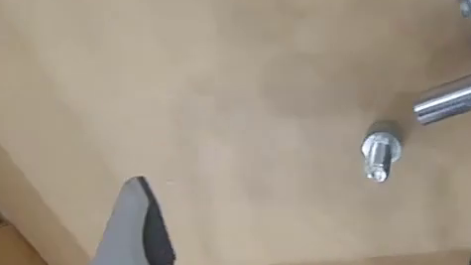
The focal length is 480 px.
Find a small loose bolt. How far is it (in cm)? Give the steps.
Pixel: (382, 150)
Endpoints: (381, 121), (381, 182)
Apparent span = 182 - 121 = 61 px
True span ≈ 1.9 cm
Distance = focal length × true span / apparent span = 480 × 1.9 / 61 = 15.0 cm
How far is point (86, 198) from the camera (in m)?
0.20
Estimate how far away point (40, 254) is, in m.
0.23
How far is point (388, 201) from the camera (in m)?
0.17
